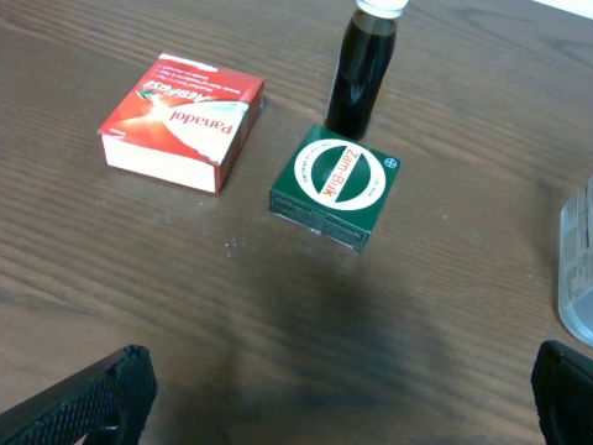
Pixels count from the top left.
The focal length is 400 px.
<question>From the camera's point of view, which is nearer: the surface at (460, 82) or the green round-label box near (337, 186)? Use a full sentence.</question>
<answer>The nearer to the camera, of the surface at (460, 82) and the green round-label box near (337, 186), is the green round-label box near (337, 186).</answer>
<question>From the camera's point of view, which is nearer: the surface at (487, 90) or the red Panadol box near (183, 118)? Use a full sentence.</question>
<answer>The nearer to the camera, of the surface at (487, 90) and the red Panadol box near (183, 118), is the red Panadol box near (183, 118).</answer>
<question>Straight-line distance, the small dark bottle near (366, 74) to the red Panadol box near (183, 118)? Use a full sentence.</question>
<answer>The distance separating the small dark bottle near (366, 74) and the red Panadol box near (183, 118) is roughly 11.5 cm.</answer>
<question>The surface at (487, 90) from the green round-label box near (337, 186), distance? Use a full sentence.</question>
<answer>The real-world distance between the surface at (487, 90) and the green round-label box near (337, 186) is approximately 21.8 cm.</answer>
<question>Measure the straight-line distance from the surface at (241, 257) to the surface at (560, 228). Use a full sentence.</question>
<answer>The actual distance between the surface at (241, 257) and the surface at (560, 228) is close to 22.3 cm.</answer>
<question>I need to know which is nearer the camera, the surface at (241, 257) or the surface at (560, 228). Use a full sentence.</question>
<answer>Comparing the surface at (241, 257) with the surface at (560, 228), the nearer to the camera is the surface at (241, 257).</answer>
